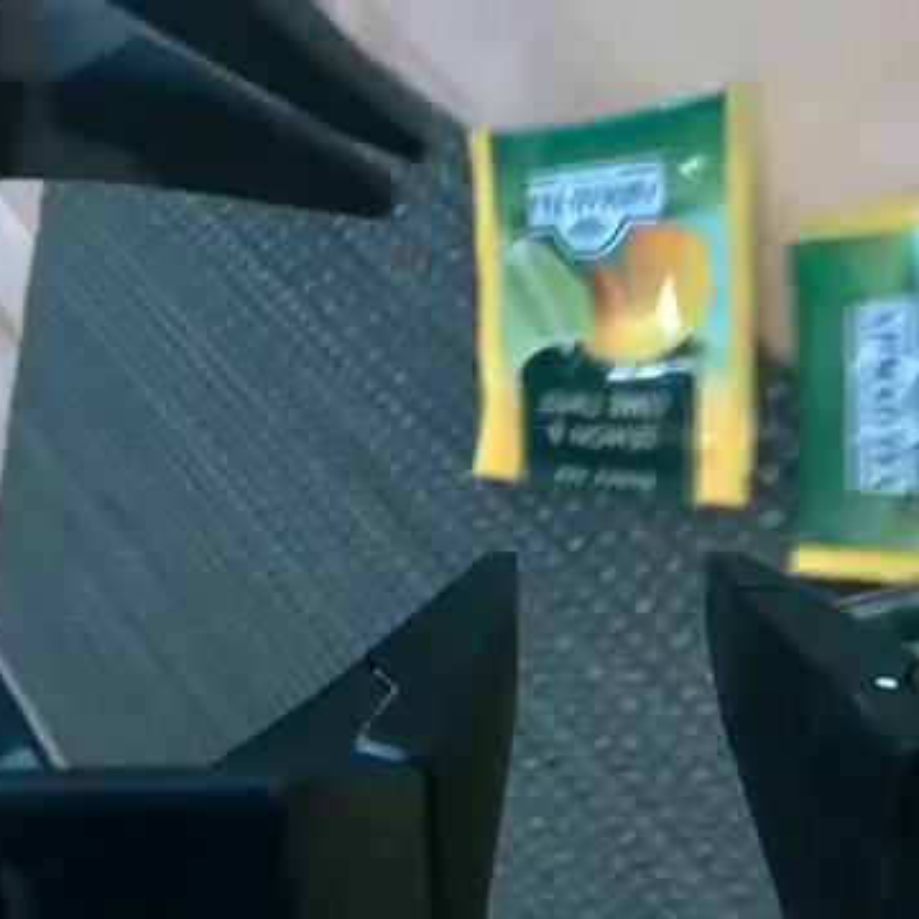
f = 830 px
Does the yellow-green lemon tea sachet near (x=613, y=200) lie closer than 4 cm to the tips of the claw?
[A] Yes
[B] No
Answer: [B]
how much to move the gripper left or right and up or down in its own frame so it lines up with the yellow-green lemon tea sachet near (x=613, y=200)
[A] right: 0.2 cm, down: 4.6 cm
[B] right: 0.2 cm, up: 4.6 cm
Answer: [B]
